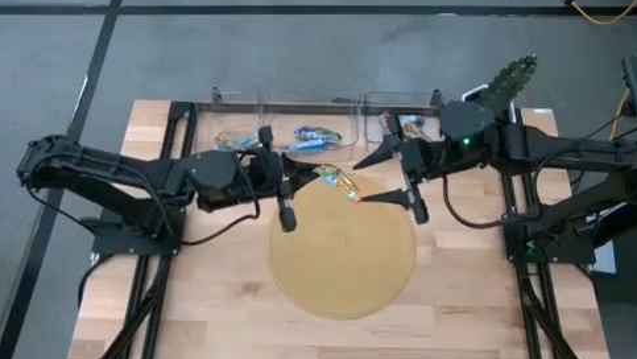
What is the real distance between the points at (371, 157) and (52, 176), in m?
0.523
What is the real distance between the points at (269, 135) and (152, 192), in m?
0.207
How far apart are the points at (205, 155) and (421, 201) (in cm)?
33.3
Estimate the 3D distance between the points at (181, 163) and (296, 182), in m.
0.188
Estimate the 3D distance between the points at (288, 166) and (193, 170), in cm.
16.0
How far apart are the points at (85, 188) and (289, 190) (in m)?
0.399
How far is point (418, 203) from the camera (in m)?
0.647
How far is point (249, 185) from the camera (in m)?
0.684
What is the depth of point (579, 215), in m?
0.832
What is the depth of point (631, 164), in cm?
63.1
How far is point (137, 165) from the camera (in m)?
0.677
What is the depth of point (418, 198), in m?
0.649
